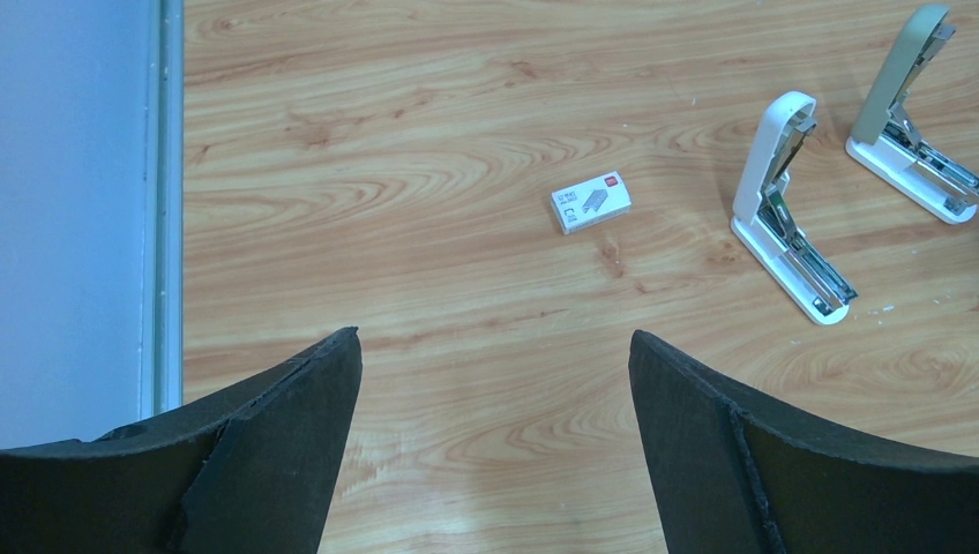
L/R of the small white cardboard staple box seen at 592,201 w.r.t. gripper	right
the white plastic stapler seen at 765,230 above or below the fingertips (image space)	above
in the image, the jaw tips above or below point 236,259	below
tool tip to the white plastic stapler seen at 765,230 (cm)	29
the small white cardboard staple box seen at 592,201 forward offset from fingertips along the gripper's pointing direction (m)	0.20
